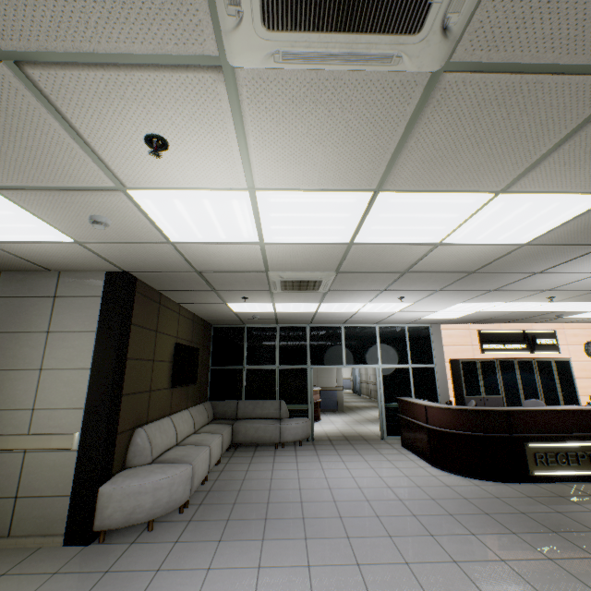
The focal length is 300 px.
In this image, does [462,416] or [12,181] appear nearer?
[12,181]

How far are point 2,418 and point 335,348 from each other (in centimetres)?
722

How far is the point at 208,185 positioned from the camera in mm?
2256

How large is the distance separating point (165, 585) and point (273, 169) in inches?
148

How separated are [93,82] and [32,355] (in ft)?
12.9

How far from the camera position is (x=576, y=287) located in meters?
5.21

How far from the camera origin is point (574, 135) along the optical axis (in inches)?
71.0

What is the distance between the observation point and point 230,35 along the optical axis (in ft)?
3.99

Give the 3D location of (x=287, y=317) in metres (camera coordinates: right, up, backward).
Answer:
(-0.21, -0.58, -7.86)

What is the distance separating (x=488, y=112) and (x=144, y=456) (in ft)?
17.5

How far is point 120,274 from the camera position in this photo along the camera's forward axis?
4164 mm

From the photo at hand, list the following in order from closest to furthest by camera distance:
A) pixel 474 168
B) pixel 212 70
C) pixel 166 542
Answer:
pixel 212 70 < pixel 474 168 < pixel 166 542

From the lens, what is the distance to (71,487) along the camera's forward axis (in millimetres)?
3529

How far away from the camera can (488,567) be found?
2938mm

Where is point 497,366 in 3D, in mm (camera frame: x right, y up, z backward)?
(5777, -2023, -8461)

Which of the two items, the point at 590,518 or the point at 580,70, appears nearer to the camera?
the point at 580,70

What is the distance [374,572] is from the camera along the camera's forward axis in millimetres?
2885

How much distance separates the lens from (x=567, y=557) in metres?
3.09

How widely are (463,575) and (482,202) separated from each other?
11.4 ft

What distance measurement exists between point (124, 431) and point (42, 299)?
214 centimetres

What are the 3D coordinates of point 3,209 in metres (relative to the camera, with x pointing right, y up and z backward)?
(-2.53, 0.75, -2.56)

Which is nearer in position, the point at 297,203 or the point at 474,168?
the point at 474,168

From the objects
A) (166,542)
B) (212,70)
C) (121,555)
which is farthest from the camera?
(166,542)
